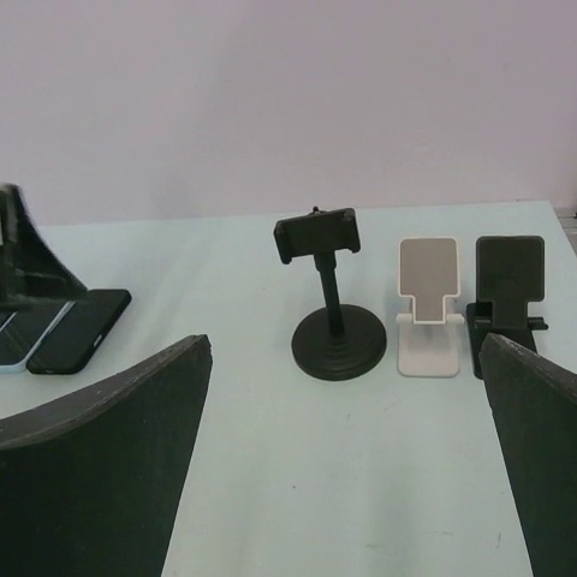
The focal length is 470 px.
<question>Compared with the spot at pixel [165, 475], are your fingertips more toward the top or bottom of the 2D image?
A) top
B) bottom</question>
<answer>A) top</answer>
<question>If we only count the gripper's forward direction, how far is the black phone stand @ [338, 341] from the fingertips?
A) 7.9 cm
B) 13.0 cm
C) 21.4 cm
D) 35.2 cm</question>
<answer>C) 21.4 cm</answer>
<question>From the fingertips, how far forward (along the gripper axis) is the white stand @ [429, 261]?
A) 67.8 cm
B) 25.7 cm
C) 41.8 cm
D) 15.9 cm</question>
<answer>B) 25.7 cm</answer>
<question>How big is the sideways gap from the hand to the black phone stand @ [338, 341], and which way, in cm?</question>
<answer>left: 1.0 cm</answer>
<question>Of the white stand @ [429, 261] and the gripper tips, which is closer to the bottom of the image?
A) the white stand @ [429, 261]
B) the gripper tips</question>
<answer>B) the gripper tips</answer>
